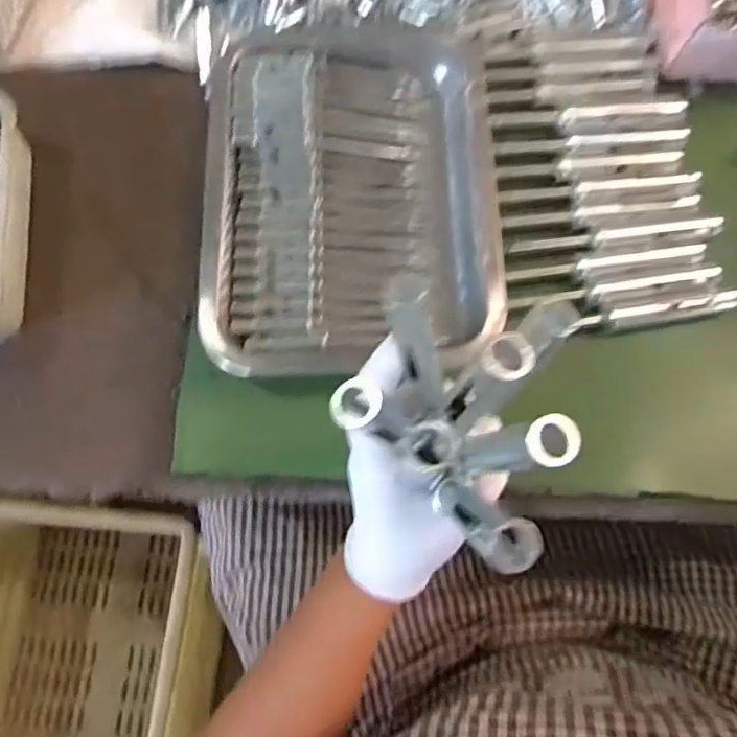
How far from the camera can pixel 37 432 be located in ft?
1.310

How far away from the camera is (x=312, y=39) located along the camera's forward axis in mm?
460

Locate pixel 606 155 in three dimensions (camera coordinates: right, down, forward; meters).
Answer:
(0.168, -0.150, 0.428)

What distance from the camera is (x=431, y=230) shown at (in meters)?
0.422

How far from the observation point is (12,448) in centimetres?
39.5

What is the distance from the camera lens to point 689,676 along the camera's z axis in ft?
1.534

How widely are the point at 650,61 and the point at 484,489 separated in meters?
0.360

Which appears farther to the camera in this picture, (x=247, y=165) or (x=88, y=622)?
(x=88, y=622)

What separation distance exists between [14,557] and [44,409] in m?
0.555

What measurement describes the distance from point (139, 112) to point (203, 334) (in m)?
0.205

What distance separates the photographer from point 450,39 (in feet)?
1.493

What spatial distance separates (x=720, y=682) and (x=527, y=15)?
526mm

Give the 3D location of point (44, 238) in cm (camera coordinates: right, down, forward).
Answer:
(-22.9, -9.2, 43.5)

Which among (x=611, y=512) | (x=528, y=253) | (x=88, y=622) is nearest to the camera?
(x=611, y=512)

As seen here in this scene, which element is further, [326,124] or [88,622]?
[88,622]

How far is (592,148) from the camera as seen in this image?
432 millimetres

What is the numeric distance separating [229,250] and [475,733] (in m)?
0.304

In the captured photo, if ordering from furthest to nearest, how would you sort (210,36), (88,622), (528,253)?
(88,622)
(210,36)
(528,253)

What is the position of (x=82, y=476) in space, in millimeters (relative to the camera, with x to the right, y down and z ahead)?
(-180, 67, 390)

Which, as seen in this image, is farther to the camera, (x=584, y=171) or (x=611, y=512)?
(x=584, y=171)

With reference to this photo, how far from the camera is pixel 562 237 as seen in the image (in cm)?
42.0

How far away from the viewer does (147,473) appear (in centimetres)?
38.9

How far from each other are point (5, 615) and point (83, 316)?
617 mm
